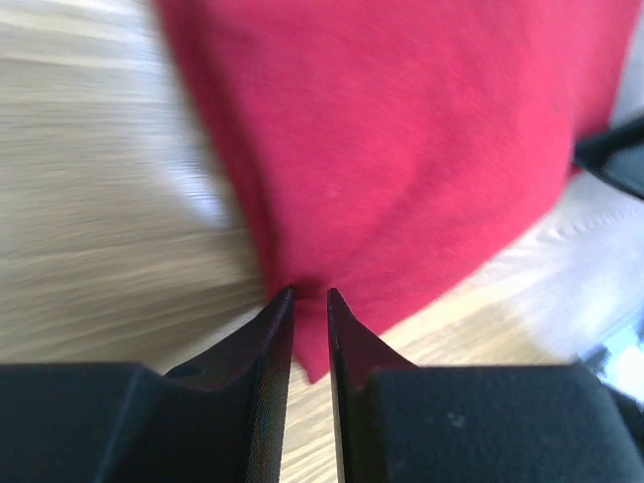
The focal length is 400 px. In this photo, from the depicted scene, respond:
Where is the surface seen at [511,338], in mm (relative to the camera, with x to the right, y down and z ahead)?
(156, 77, 326)

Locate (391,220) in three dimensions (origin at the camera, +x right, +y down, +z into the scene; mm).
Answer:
(28, -10, 162)

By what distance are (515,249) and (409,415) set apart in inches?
10.82

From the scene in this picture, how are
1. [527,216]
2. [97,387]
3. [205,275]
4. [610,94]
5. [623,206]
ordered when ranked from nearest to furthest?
[97,387] → [205,275] → [527,216] → [610,94] → [623,206]

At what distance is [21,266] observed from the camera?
101 millimetres

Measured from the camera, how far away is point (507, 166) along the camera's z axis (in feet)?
0.634

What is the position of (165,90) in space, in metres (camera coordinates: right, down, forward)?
(-0.044, -0.043, 0.108)

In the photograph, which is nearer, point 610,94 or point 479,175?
point 479,175

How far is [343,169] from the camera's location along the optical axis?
0.135 metres

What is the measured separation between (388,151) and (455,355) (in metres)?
0.183

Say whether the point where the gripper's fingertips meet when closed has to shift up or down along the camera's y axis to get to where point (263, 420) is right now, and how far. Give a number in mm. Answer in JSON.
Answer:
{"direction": "down", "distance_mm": 19}

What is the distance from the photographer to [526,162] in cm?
20.2

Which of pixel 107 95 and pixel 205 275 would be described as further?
pixel 205 275

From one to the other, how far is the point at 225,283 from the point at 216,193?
0.033 meters

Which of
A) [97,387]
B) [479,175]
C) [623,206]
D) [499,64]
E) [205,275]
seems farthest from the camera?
[623,206]

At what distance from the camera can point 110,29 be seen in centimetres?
9.6

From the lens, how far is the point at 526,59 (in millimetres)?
170

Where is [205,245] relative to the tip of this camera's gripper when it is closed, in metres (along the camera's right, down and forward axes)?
(-0.033, -0.019, -0.018)

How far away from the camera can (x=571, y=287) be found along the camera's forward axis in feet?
1.234

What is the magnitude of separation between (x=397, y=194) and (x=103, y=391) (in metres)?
0.137

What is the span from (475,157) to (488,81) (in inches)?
1.26

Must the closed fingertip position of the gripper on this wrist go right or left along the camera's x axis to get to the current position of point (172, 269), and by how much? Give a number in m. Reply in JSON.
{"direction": "left", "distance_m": 0.043}

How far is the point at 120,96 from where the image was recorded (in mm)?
102

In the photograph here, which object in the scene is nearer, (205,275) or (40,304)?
(40,304)

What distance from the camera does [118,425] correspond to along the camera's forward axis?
0.110 feet

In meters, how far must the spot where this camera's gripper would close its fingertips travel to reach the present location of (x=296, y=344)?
0.023
